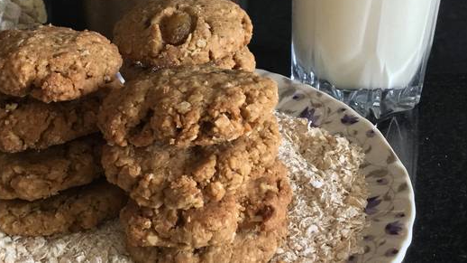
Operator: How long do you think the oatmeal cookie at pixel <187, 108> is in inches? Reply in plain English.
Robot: The physical length of the oatmeal cookie at pixel <187, 108> comes to roughly 2.5 inches.
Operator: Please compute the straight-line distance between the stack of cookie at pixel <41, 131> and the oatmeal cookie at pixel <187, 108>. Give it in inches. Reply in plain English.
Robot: A string stretched from the stack of cookie at pixel <41, 131> to the oatmeal cookie at pixel <187, 108> would measure 2.4 inches.
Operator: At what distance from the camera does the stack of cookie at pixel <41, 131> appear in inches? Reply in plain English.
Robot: From the viewpoint of this photo, the stack of cookie at pixel <41, 131> is 15.3 inches away.
